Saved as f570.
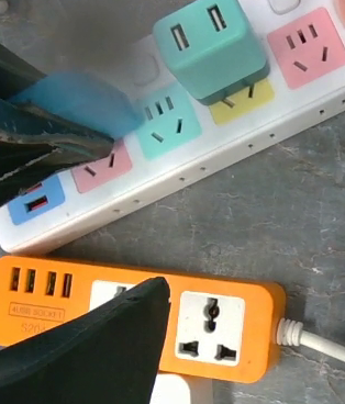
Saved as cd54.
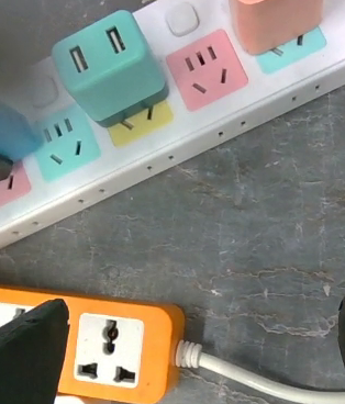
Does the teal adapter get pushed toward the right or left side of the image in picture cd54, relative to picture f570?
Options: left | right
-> left
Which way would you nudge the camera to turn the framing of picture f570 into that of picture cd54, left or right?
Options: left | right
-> right
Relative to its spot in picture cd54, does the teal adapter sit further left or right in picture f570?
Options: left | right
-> right
